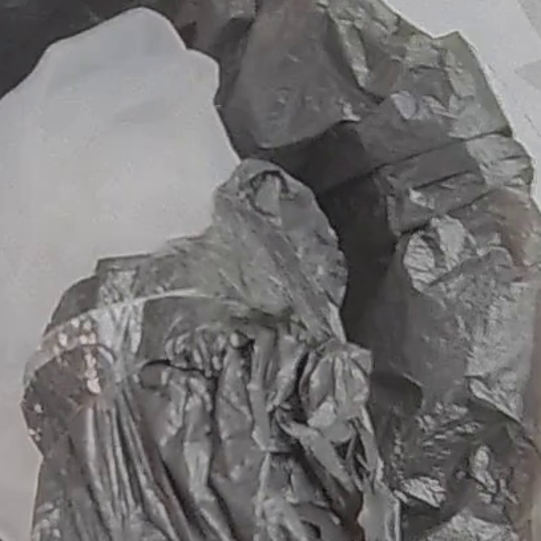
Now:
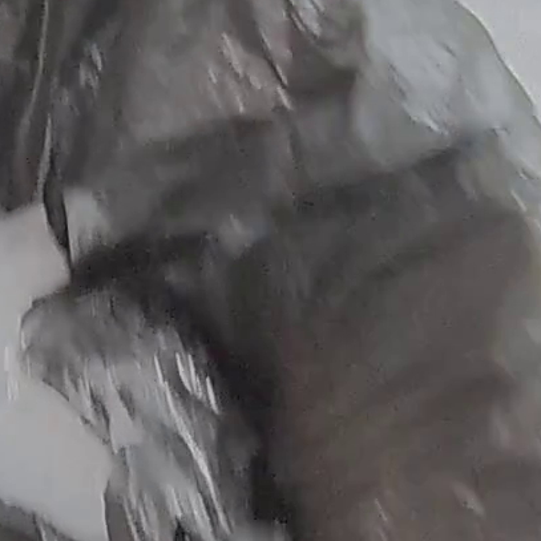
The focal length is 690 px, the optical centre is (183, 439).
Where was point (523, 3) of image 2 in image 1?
out of view
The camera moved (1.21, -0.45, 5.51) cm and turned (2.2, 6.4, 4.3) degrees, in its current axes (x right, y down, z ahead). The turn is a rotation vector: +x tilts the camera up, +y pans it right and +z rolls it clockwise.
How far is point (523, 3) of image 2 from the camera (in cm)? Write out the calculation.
Match in image 1: out of view, so can't triangulate
Estimated depth ≈ 33.8 cm
